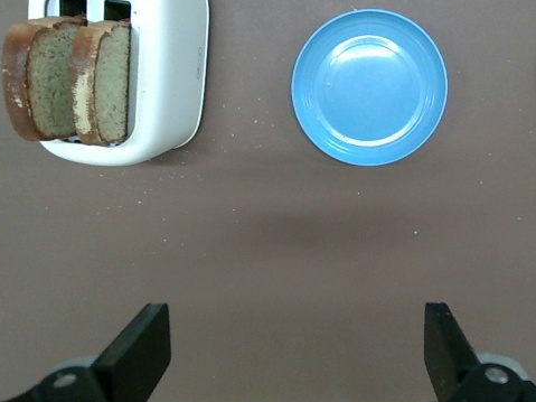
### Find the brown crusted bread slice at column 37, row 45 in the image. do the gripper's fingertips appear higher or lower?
lower

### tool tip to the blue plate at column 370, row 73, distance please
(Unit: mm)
437 millimeters

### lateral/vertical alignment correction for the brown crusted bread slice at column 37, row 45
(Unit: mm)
left by 222 millimeters / up by 128 millimeters

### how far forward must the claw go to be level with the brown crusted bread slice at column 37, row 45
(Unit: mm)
192 millimeters

